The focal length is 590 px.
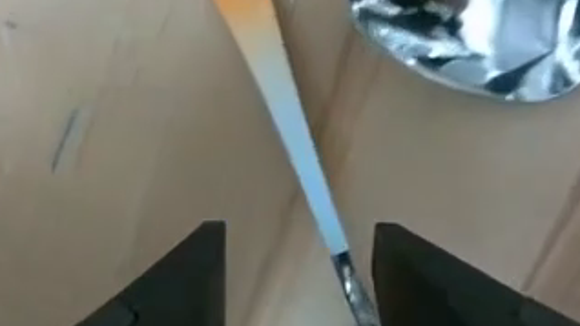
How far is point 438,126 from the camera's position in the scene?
12.6 centimetres

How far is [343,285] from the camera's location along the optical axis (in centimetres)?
13.6

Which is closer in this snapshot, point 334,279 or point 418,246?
point 418,246

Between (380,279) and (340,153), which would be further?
(340,153)

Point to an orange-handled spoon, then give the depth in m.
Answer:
[261,48], 0.122 m

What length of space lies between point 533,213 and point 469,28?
0.046m

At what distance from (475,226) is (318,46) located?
52mm

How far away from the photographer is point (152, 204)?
0.440 feet

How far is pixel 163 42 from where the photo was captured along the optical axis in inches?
4.90

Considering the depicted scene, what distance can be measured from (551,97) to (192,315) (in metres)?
0.082

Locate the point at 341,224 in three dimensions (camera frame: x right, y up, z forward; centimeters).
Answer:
(1.1, -1.4, 13.2)

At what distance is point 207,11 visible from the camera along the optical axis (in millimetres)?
122

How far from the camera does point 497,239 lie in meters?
0.131

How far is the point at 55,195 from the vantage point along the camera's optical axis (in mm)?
135

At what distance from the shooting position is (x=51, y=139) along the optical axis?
132mm

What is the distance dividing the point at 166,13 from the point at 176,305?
72mm

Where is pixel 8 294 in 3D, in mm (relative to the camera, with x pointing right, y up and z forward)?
(-70, -33, 143)

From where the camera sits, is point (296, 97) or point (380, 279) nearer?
point (380, 279)
